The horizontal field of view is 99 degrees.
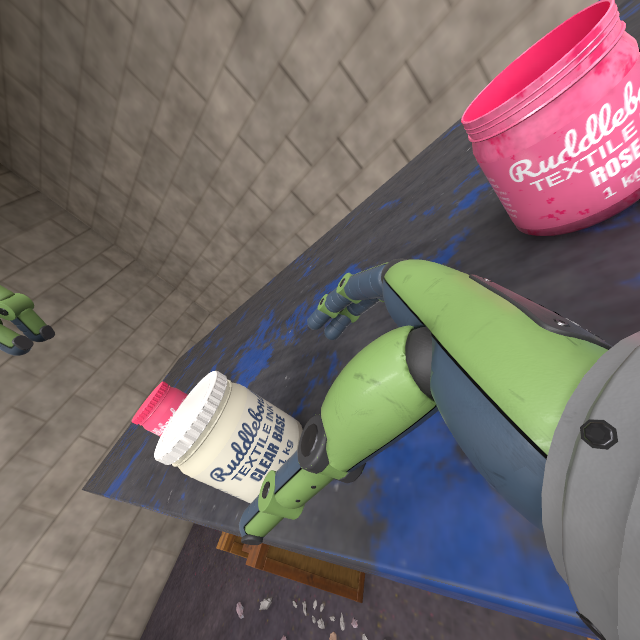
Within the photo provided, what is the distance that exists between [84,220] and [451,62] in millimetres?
2778

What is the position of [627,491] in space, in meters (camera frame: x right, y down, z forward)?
(0.038, 0.021, 0.033)

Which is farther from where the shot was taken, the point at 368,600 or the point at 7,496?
the point at 7,496

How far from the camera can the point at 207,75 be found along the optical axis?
4.421ft

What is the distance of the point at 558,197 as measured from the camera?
0.720 feet

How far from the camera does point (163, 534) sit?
1.893 m

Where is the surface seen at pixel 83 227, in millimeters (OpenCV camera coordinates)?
(-1992, -779, 2285)

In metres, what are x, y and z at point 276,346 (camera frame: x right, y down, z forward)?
(-0.099, 0.061, 0.620)

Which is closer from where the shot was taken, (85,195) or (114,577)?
(114,577)

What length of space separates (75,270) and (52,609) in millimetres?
2121

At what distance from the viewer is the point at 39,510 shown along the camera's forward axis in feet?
5.153

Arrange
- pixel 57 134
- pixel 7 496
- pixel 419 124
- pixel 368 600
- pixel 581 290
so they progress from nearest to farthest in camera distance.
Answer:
pixel 581 290
pixel 368 600
pixel 419 124
pixel 7 496
pixel 57 134

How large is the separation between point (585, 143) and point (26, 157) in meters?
3.105

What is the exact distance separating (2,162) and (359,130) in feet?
8.887

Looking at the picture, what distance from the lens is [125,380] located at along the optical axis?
2.080 metres

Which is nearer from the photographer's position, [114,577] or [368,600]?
[368,600]

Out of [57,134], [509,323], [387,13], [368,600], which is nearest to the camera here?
[509,323]

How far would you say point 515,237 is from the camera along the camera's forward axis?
286mm

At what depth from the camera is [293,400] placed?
411 mm

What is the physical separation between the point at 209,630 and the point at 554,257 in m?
2.019

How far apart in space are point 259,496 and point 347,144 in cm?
162.8

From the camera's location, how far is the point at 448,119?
1237 millimetres

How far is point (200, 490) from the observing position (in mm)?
448
